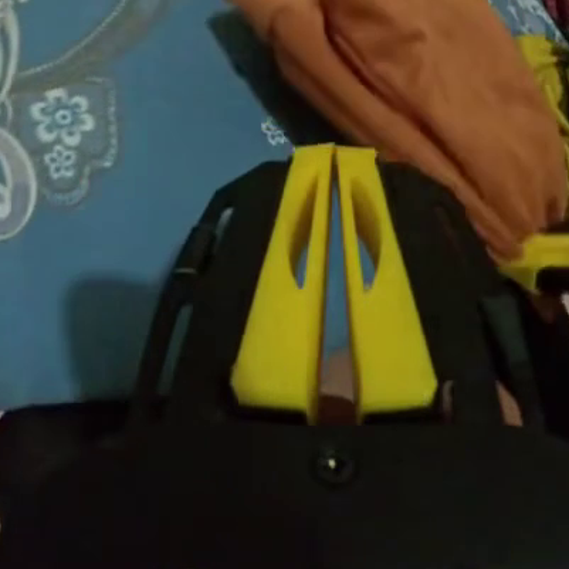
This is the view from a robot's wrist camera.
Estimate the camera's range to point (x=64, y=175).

Around 261 millimeters.

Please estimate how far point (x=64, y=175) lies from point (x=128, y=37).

Around 134 millimeters.

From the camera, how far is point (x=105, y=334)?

Around 274 millimeters.

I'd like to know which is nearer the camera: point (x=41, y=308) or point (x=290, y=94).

Point (x=41, y=308).

